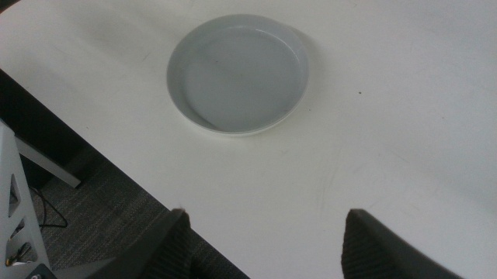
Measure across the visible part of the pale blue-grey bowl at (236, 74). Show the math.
Actual size ≈ 18.3 cm
Opposite edges: (166, 74), (308, 74)
Size in pixels = 308 - 166 = 142 px
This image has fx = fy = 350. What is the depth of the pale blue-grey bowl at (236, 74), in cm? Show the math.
Distance from the camera = focal length × actual size / size in pixels = 350 × 18.3 / 142 = 45.1 cm
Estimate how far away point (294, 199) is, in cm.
38.7
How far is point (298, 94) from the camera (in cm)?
43.2
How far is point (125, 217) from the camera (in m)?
1.20
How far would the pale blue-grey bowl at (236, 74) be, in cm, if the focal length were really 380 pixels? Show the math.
Distance from the camera = focal length × actual size / size in pixels = 380 × 18.3 / 142 = 49.0 cm
